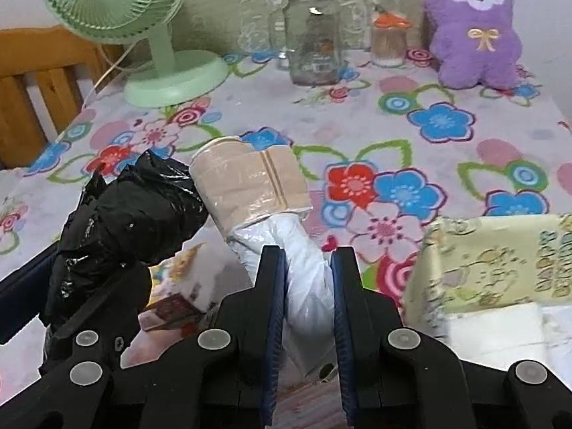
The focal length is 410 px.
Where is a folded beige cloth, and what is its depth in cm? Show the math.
Location: (245, 183)
Edges: (200, 196), (298, 164)
Span in the image = √((298 - 200)² + (196 - 164)²) = 103 px
Actual span ≈ 3.7 cm
Depth = focal length × actual span / span in the image = 410 × 3.7 / 103 = 14.7 cm
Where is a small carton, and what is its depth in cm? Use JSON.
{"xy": [168, 310], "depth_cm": 26.1}
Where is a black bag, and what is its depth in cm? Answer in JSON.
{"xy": [134, 226], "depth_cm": 13.2}
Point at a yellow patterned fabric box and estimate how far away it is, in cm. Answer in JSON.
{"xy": [558, 253], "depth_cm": 21.7}
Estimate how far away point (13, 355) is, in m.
0.253
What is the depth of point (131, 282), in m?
0.130
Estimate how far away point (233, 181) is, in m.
0.139
